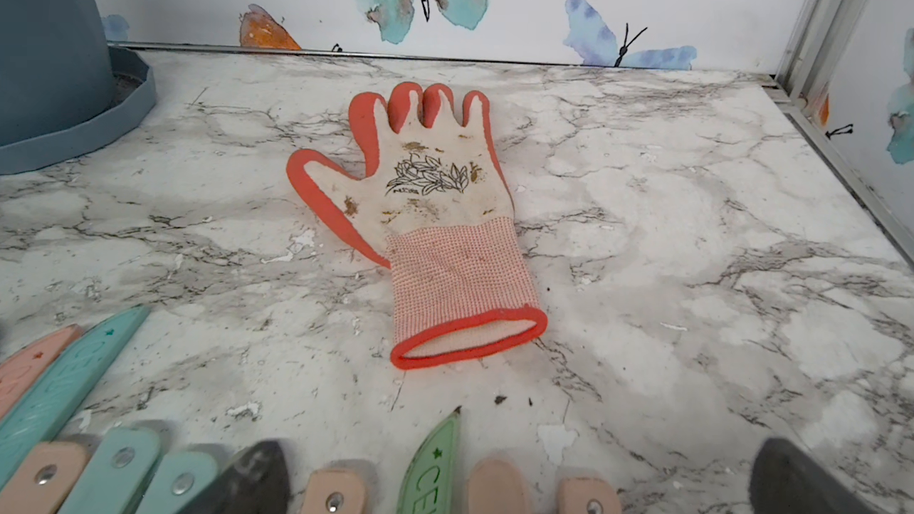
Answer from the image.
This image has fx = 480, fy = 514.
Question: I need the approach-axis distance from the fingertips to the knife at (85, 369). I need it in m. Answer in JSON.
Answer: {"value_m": 0.084}

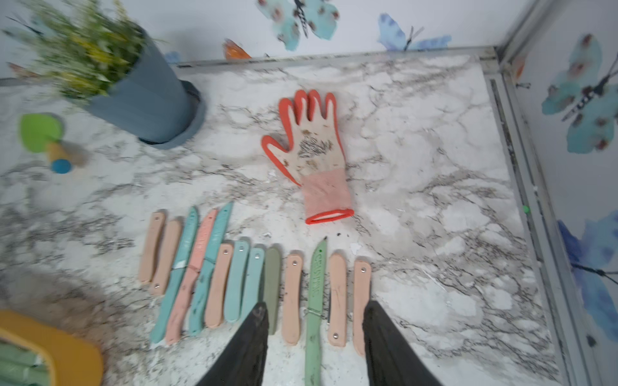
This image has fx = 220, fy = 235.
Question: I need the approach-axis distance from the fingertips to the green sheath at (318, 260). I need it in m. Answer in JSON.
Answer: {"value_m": 0.155}

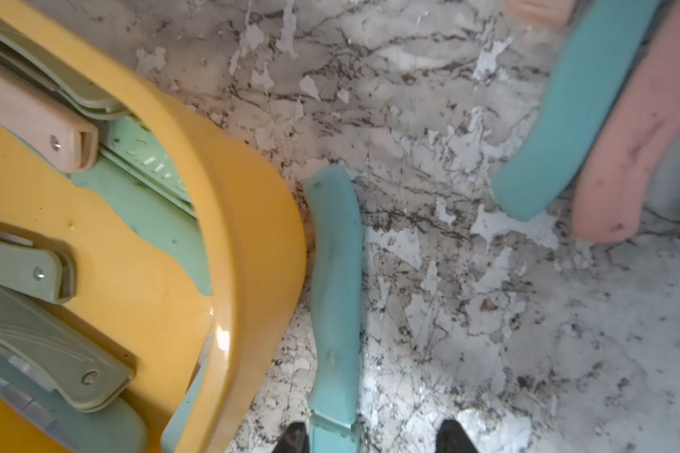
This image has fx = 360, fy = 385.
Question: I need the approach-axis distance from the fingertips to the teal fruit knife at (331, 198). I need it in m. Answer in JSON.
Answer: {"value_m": 0.051}

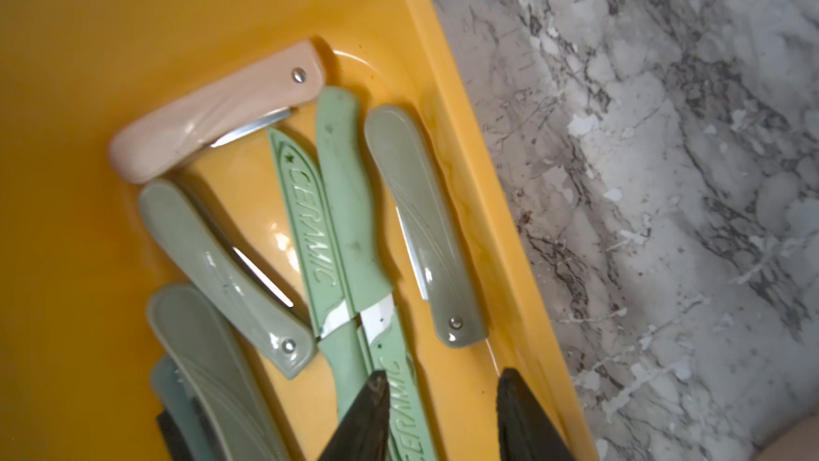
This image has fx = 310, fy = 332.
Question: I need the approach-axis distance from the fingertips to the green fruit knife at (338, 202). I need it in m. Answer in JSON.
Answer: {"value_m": 0.048}

